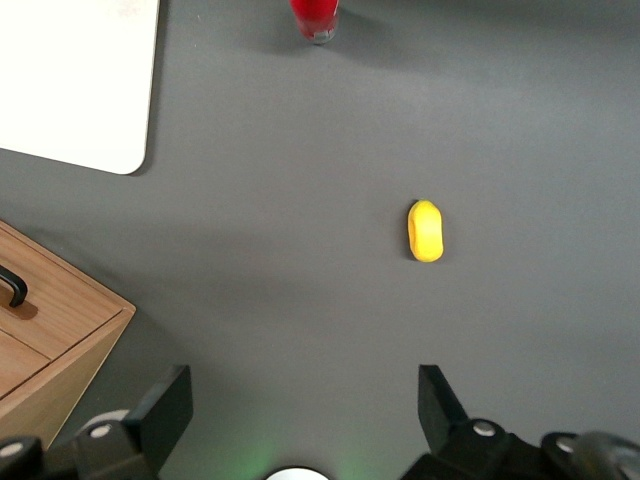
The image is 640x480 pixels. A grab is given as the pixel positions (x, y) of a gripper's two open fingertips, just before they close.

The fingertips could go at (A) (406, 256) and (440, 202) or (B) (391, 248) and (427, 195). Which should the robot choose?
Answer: A

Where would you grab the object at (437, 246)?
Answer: [[401, 231], [444, 228]]

